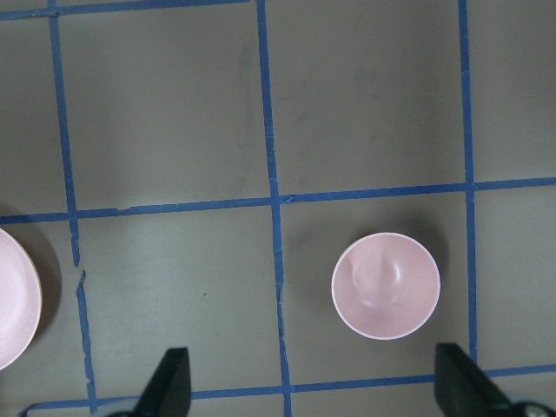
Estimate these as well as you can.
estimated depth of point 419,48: 465 millimeters
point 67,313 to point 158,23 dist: 362 millimeters
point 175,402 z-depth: 126 millimeters
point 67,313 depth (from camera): 490 millimeters
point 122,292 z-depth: 488 millimeters
